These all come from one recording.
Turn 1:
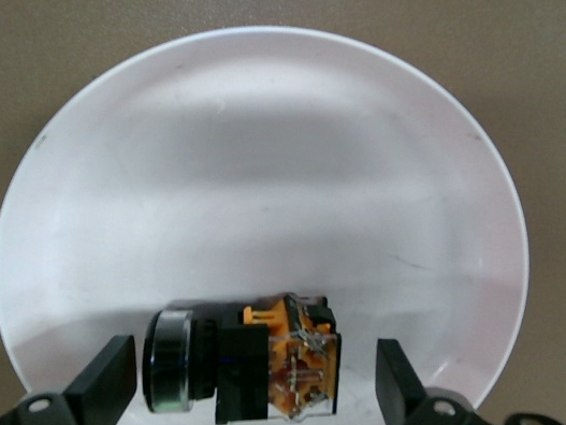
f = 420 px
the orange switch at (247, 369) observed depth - 142 mm.
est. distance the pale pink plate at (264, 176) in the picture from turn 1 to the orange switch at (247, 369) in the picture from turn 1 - 67 mm.
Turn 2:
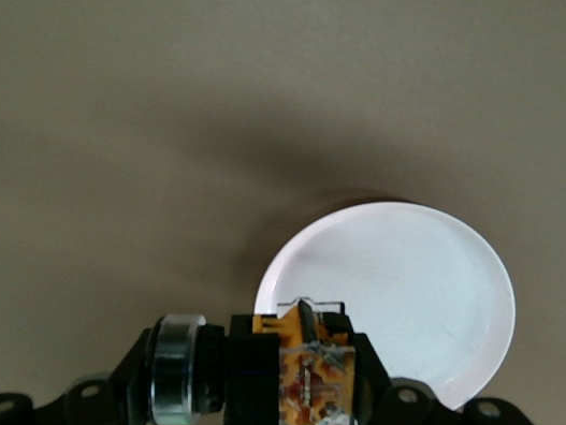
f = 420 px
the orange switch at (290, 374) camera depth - 131 mm.
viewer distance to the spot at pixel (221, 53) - 269 mm.
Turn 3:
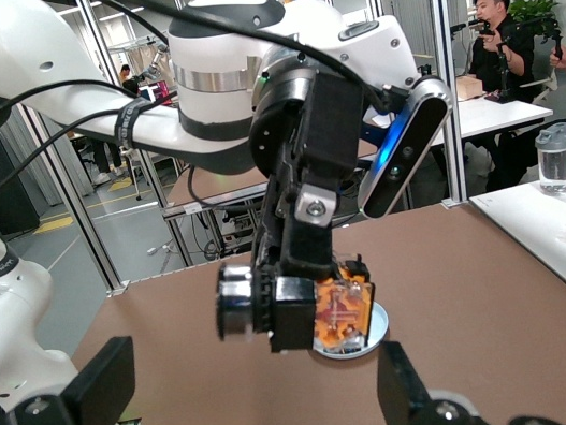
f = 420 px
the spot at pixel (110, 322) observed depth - 1197 mm.
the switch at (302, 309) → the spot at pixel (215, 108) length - 208 mm.
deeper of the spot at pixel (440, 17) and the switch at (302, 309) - The spot at pixel (440, 17).
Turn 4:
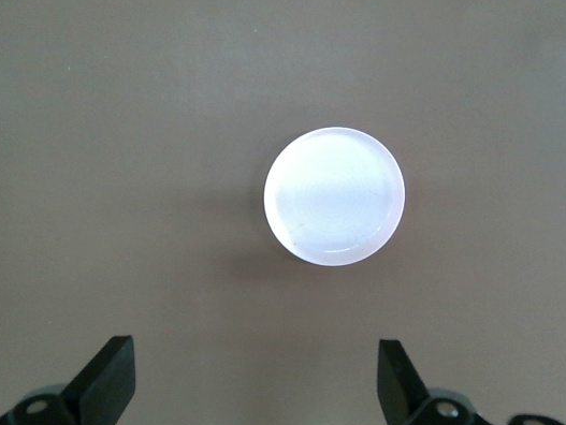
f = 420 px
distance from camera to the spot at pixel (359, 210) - 565 mm.
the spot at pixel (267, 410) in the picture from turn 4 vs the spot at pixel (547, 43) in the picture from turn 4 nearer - The spot at pixel (547, 43) in the picture from turn 4.
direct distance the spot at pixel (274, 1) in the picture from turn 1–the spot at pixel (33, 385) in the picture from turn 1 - 158 mm.
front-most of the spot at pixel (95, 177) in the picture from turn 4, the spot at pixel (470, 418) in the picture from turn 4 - The spot at pixel (470, 418) in the picture from turn 4.
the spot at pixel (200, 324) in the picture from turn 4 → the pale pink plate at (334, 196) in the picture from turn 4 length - 262 mm.
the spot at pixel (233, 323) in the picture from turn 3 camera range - 270 mm.
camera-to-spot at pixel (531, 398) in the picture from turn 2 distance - 335 mm.
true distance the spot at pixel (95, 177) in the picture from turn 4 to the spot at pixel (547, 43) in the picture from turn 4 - 619 mm.
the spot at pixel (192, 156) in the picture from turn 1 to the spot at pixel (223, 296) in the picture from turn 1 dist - 56 mm.
